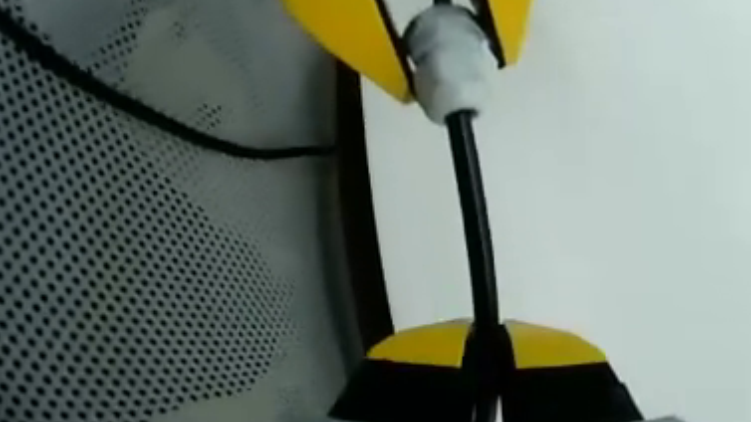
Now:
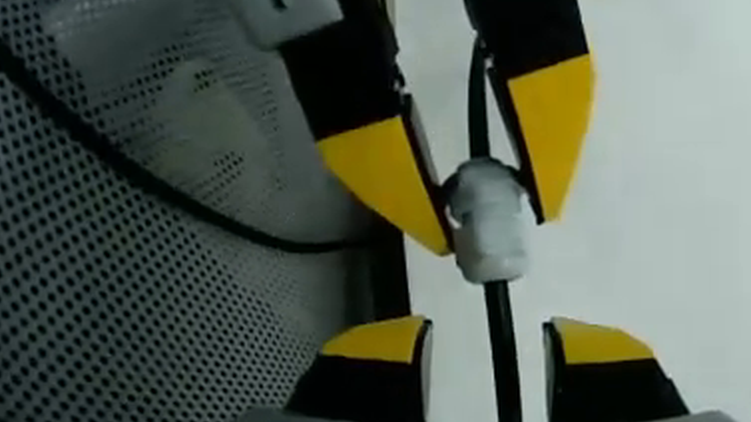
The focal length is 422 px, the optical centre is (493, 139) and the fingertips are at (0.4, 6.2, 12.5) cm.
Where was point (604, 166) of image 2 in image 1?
[571, 79]
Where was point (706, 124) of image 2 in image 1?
[680, 36]
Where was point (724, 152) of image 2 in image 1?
[699, 64]
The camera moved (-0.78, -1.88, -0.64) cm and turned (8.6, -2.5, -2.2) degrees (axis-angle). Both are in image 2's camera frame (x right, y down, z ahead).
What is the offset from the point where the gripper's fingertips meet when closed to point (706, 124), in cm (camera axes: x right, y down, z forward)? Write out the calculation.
Same point in image 1: (680, 36)
Lens distortion: too large to triangulate
Estimated depth ≈ 31.8 cm
Right of the camera ≈ 17.6 cm
Down from the camera ≈ -1.2 cm
From the fingertips = (right, down, depth) − fingertips = (17.6, -1.2, 31.8) − (0.4, 6.2, 12.5) = (17.2, -7.4, 19.3) cm
Would the fingertips close on that exact spot? no
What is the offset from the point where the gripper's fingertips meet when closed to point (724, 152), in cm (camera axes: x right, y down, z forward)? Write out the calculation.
Same point in image 1: (699, 64)
Lens distortion: too large to triangulate
Estimated depth ≈ 30.4 cm
Right of the camera ≈ 18.6 cm
Down from the camera ≈ 1.1 cm
From the fingertips = (right, down, depth) − fingertips = (18.6, 1.1, 30.4) − (0.4, 6.2, 12.5) = (18.2, -5.1, 17.9) cm
Would the fingertips close on that exact spot? no
